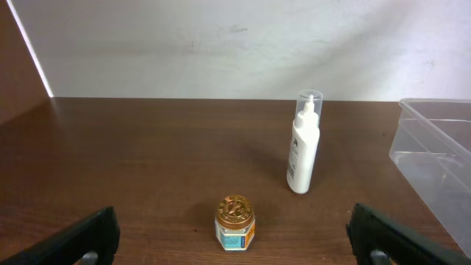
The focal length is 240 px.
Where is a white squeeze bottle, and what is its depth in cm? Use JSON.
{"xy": [305, 140], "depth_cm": 29.6}
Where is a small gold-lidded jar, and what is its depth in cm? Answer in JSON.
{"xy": [234, 220], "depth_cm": 24.8}
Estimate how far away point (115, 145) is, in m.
0.46
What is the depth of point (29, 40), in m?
0.60
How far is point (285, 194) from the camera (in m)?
0.34
